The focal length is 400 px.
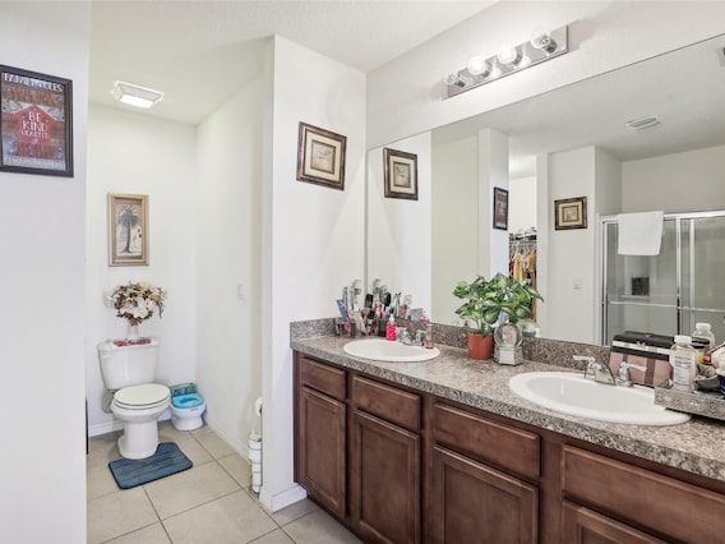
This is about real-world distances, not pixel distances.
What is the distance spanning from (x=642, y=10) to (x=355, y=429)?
2041 millimetres

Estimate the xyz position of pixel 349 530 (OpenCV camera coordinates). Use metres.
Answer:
(-0.07, 1.29, 2.02)

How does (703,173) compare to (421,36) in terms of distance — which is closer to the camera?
(703,173)

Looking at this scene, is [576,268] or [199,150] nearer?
[576,268]

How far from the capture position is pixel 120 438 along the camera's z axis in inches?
117

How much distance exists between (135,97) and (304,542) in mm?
2972

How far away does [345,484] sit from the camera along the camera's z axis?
195cm

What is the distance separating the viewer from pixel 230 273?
3014mm

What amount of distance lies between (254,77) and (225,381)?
7.18ft

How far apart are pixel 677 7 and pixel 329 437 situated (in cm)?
225

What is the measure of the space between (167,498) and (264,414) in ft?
2.42

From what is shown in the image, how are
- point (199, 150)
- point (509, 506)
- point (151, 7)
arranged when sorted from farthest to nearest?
1. point (199, 150)
2. point (151, 7)
3. point (509, 506)

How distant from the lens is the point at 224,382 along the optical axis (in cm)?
312

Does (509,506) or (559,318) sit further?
(559,318)

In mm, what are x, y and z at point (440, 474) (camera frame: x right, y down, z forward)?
(292, 753, 1500)

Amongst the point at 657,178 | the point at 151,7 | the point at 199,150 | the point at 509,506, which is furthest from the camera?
the point at 199,150

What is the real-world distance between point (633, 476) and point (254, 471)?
1.99 m

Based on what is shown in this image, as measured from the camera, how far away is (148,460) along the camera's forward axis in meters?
2.75

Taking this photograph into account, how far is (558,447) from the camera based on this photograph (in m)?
1.18

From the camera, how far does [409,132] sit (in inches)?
92.6

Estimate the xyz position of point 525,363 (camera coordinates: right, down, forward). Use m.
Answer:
(0.73, 0.41, 1.79)

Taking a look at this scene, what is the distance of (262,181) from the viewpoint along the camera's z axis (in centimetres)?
241

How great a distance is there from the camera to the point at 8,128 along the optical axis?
5.02ft
